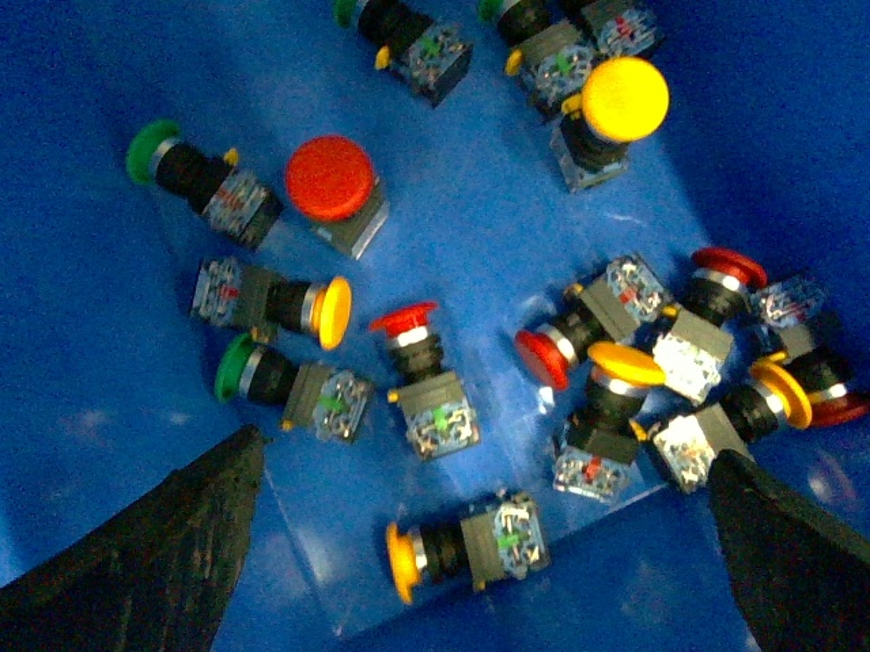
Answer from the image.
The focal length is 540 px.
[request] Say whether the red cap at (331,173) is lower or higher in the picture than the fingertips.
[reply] Higher
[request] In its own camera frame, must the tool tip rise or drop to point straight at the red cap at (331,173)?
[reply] Up
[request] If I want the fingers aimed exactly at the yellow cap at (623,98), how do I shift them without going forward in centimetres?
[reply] 7.4 centimetres to the right, 4.1 centimetres up
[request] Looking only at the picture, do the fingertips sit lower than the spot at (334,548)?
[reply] No
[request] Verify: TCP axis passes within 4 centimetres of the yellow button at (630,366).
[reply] No
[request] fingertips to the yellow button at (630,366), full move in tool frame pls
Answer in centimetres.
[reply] 8.1 centimetres to the right, 6.7 centimetres down, 13.1 centimetres forward
